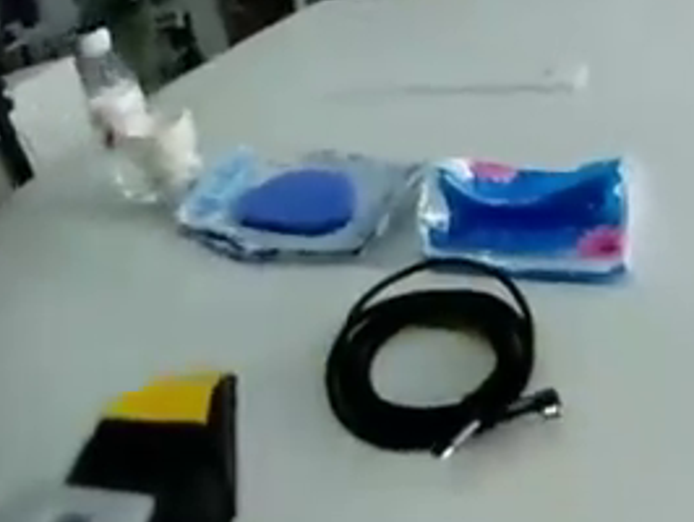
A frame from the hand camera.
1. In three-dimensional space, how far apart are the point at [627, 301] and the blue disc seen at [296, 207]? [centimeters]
25.6 cm or so.
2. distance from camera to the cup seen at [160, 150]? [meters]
0.464 m from the camera.
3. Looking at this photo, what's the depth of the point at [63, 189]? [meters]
0.662 m.
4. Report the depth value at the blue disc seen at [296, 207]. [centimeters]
42.7 cm or so.
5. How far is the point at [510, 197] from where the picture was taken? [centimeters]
It's roughly 34.5 cm from the lens.
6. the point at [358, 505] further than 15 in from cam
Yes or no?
no
